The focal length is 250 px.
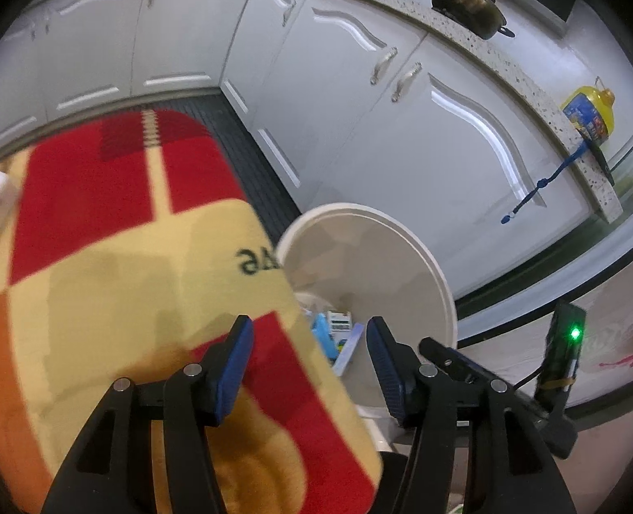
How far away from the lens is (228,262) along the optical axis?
14.8 cm

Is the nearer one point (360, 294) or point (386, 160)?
point (360, 294)

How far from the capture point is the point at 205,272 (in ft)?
0.454

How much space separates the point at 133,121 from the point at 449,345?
449mm

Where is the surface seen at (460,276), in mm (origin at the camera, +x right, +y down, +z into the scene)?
(296, 39, 461)

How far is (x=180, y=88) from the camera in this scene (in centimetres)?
91.1

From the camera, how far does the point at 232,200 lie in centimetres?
17.1

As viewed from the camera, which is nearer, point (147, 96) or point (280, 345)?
point (280, 345)

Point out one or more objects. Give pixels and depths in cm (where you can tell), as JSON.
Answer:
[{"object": "pot", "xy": [469, 12]}, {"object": "blue cord", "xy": [542, 184]}, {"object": "yellow bottle", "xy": [591, 113]}, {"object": "bin", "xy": [395, 223], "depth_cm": 35.1}, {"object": "trash", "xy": [341, 322], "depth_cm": 48.9}]

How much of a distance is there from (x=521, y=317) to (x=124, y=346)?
440 millimetres

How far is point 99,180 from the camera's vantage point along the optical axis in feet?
0.423

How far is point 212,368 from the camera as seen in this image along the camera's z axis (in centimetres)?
7.7

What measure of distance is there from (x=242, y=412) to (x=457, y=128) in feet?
1.659

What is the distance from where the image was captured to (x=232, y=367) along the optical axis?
0.084 m

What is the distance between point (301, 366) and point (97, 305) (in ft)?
0.410

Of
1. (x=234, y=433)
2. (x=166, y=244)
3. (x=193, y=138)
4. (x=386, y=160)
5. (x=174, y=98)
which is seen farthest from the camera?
(x=174, y=98)

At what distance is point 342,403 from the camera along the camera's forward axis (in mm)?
138

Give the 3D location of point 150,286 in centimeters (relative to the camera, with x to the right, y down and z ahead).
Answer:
(-9.3, 1.6, 11.9)
